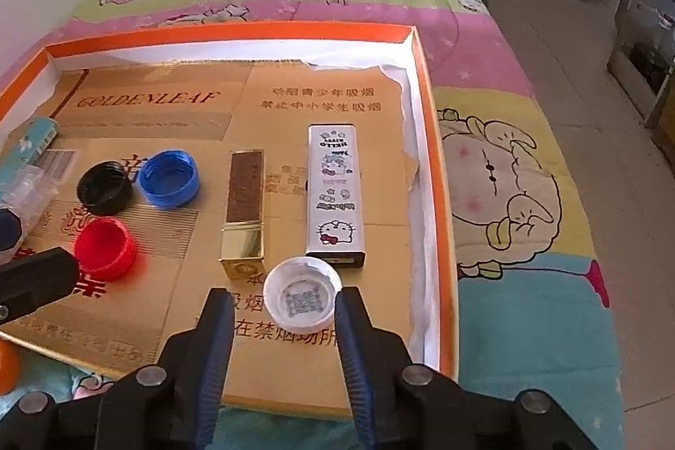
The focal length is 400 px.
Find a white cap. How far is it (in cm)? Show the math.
Location: (302, 295)
Endpoints: (289, 333), (310, 257)
Size in pixels = √((310 − 289)² + (333 − 257)²) = 79 px
Actual size ≈ 3.2 cm
Distance from the camera = focal length × actual size ÷ size in pixels = 400 × 3.2 ÷ 79 = 16.2 cm
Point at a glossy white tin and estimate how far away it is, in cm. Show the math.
Location: (334, 191)
Endpoints: (306, 195), (360, 195)
Size in pixels = 360 − 306 = 54 px
Actual size ≈ 2.5 cm
Distance from the camera = focal length × actual size ÷ size in pixels = 400 × 2.5 ÷ 54 = 18.5 cm
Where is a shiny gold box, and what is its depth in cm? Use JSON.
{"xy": [245, 213], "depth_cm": 17.0}
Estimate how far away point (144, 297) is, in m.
0.170
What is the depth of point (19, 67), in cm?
34.6
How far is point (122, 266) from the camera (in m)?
0.172
